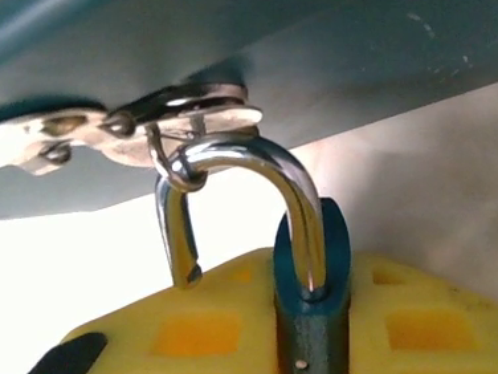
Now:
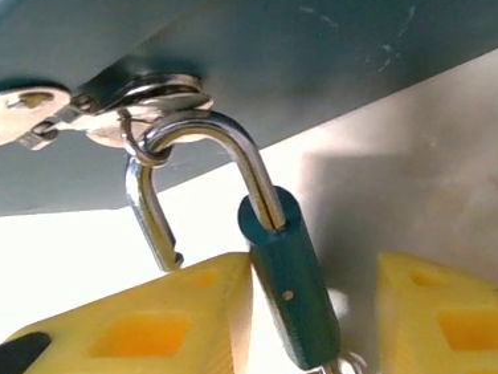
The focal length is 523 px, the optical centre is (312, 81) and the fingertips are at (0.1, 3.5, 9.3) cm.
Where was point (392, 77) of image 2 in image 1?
[467, 85]
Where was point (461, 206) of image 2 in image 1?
out of view
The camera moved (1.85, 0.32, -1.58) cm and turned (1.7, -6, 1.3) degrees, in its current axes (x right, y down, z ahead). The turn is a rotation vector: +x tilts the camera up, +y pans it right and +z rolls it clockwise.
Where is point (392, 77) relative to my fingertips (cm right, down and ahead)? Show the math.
In image 1: (467, 85)
Lens distortion: small
Corrected for the turn = (467, 85) rotated by (-1.7, 6, -1.3) degrees = (529, 97)
Parallax in x = 529 - 392 = 137 px
Pixels from centre = 529 - 312 = 217 px
Depth = (focal length × move right - pixels from centre × move ahead) / parallax = (523 × 1.85 - 217 × (-1.58)) / 137 = (967.55 - (-342.86)) / 137 = 1310.41 / 137 = 9.6 cm
Right of the camera = (x - centre x) × depth / focal length = (392 - 312) × 9.6 / 523 = 1.5 cm
Down from the camera = (y - centre y) × depth / focal length = (77 - 81) × 9.6 / 523 = -0.1 cm
Offset = (right, down, depth) - fingertips = (1.5, -0.1, 9.6) - (0.1, 3.5, 9.3) = (1.4, -3.6, 0.3) cm
Between the fingers? no
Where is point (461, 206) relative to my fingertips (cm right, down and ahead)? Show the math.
In image 1: out of view, so can't triangulate
Depth by eye ≈ 9.2 cm
Right of the camera = (x - centre x) × depth / focal length = (461 - 312) × 9.2 / 523 = 2.6 cm
Down from the camera = (y - centre y) × depth / focal length = (206 - 81) × 9.2 / 523 = 2.2 cm
Offset = (right, down, depth) - fingertips = (2.6, 2.2, 9.2) - (0.1, 3.5, 9.3) = (2.5, -1.3, -0.1) cm
Between the fingers? maybe
